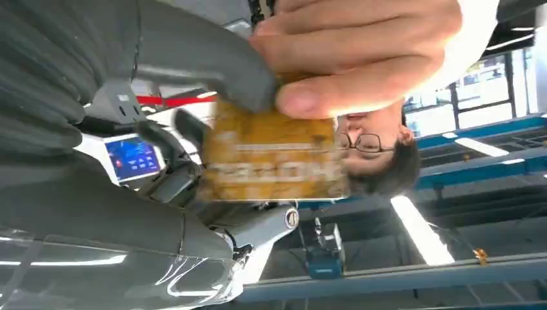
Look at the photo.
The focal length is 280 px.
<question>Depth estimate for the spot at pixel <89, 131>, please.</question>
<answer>1086mm</answer>
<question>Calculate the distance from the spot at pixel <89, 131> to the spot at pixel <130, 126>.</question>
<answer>167mm</answer>
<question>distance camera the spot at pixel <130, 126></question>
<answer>1222mm</answer>
